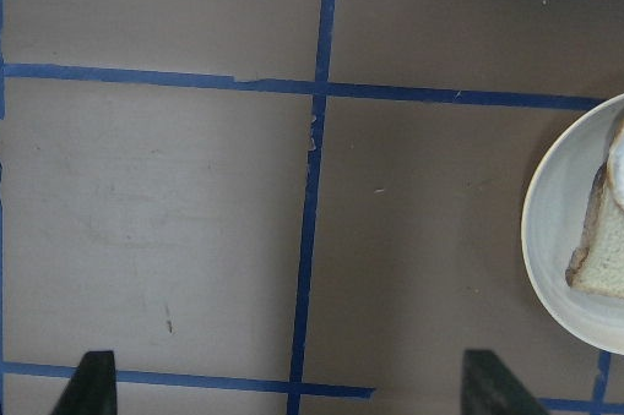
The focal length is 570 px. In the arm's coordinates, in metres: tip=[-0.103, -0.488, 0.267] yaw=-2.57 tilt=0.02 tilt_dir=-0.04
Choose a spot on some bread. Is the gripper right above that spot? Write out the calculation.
Bread: pixel (597, 269)
Where the gripper would land: (265, 200)
Gap right in the image ≈ 0.241 m
Gap up in the image ≈ -0.052 m
Image right, in the arm's axes = (cos(yaw), sin(yaw)) = (cos(-2.57), sin(-2.57)) = (-0.841, -0.541)
Image up, in the arm's axes = (-sin(yaw), cos(yaw)) = (0.541, -0.841)
Move = gap right × image right + gap up × image up = 0.241 × (-0.841, -0.541) + (-0.052) × (0.541, -0.841) = (-0.231, -0.087) m
Target = tip + move = (-0.103, -0.488) + (-0.231, -0.087) = (-0.334, -0.575) m
Length of the move = √((-0.231)² + (-0.087)²) = 0.247 m
Lined up (within 0.02 m)? 0.247 ≥ 0.02, so no
